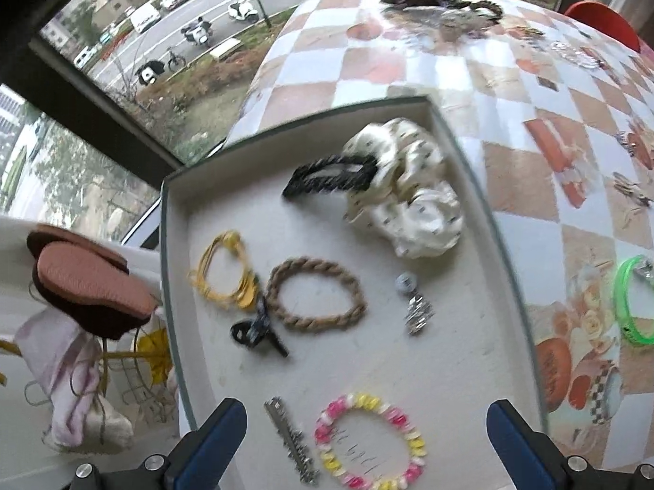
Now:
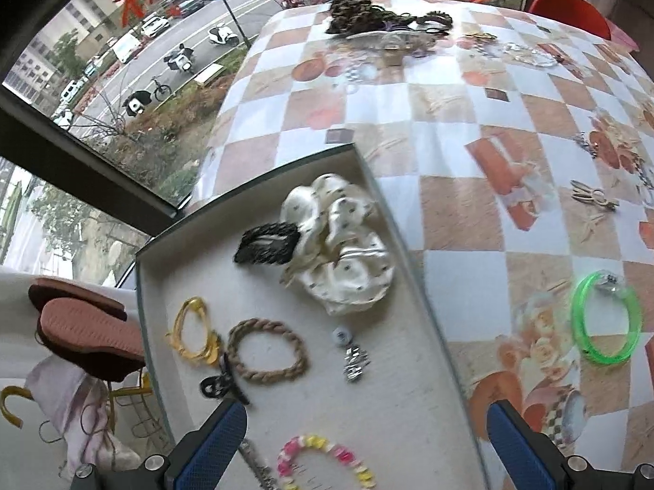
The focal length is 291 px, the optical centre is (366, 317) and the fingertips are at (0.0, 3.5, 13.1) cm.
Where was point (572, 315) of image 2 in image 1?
[615, 293]
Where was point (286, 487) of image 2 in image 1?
[323, 457]
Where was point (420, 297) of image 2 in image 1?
[494, 249]
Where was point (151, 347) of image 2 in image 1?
[170, 285]
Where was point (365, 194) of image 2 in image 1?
[438, 144]
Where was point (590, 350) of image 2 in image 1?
[630, 327]
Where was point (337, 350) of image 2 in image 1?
[399, 299]
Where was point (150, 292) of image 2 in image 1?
[175, 224]
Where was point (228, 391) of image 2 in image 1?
[264, 338]
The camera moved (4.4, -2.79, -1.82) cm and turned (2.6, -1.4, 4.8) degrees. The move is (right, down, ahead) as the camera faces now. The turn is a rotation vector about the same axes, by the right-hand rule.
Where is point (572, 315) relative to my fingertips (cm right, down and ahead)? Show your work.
Match in image 1: (615, 293)
Lens distortion: too large to triangulate
Depth ≈ 18.8 cm
Right of the camera ≈ 16.3 cm
Down from the camera ≈ -0.2 cm
From the fingertips = (right, down, depth) - fingertips = (16.3, -0.2, 18.8) - (0.0, 3.5, 13.1) = (16.3, -3.7, 5.7) cm
Would the fingertips close on that exact spot? no
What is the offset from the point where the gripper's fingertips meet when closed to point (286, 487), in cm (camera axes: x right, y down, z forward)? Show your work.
Match in image 1: (323, 457)
Lens distortion: too large to triangulate
Depth ≈ 18.7 cm
Right of the camera ≈ -6.0 cm
Down from the camera ≈ 12.9 cm
From the fingertips = (right, down, depth) - fingertips = (-6.0, 12.9, 18.7) - (0.0, 3.5, 13.1) = (-6.0, 9.4, 5.6) cm
Would the fingertips close on that exact spot? no
